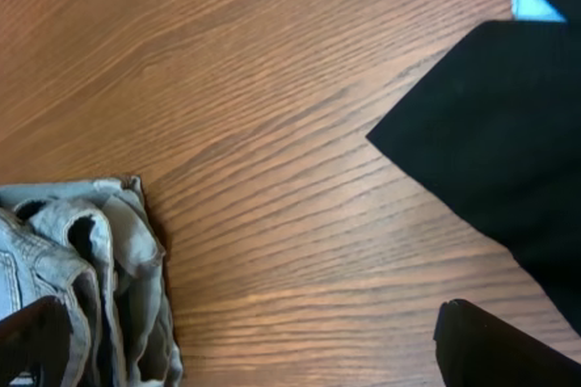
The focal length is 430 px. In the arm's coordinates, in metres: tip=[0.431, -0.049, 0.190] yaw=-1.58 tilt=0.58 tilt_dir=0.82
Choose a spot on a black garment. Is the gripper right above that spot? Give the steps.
Black garment: at (531, 129)
Going straight down, the gripper lands at: (388, 204)
Offset right in the picture ≈ 0.075 m
Offset up in the picture ≈ 0.048 m
Picture right, in the arm's axes = (cos(yaw), sin(yaw)) = (cos(-1.58), sin(-1.58)) = (-0.009, -1.000)
Picture up, in the arm's axes = (-sin(yaw), cos(yaw)) = (1.000, -0.009)
Move = offset right * picture right + offset up * picture up = 0.075 * (-0.009, -1.000) + 0.048 * (1.000, -0.009) = (0.047, -0.075) m
Goal = tip + move = (0.431, -0.049) + (0.047, -0.075) = (0.478, -0.124) m
Length of the move = sqrt(0.047^2 + (-0.075)^2) = 0.089 m
Lined up (within 0.02 m)? 0.089 >= 0.02, so no
